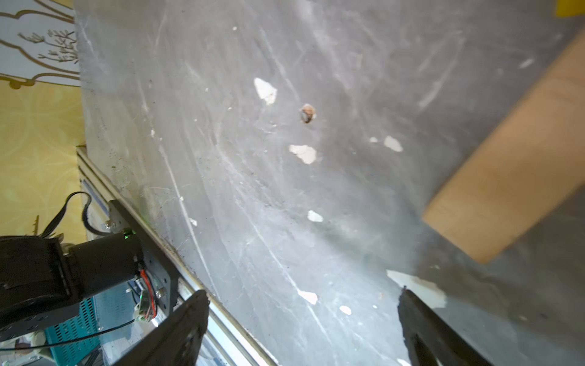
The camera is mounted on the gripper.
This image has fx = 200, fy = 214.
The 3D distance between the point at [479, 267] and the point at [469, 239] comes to two centimetres.
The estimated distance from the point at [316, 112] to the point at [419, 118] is five centimetres.
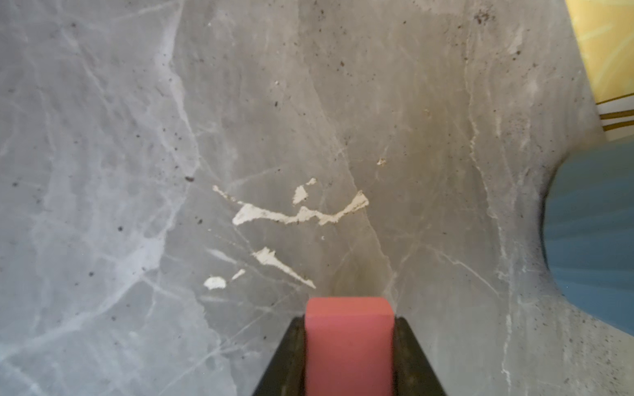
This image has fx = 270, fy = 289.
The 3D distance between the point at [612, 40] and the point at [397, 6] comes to twenty-one centimetres.
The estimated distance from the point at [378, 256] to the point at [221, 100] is ten centimetres.
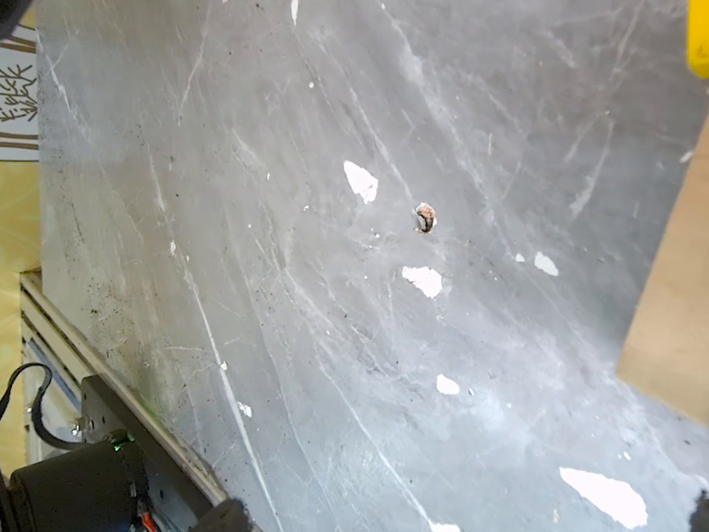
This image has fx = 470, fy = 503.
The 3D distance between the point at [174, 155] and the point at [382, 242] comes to eighteen centimetres.
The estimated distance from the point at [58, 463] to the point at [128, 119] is twenty-one centimetres.
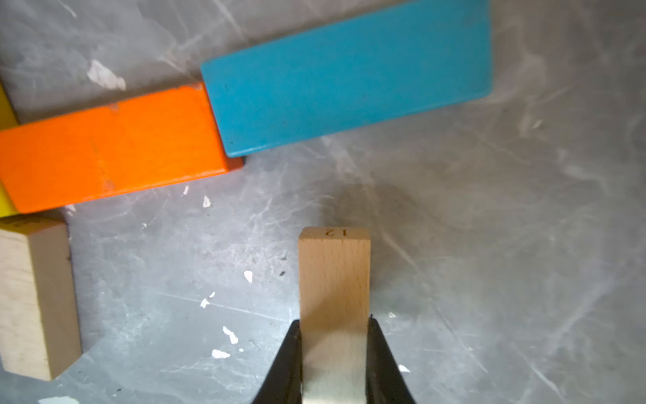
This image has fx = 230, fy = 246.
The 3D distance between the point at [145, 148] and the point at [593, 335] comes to twenty-one centimetres.
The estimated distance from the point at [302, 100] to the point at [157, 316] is thirteen centimetres.
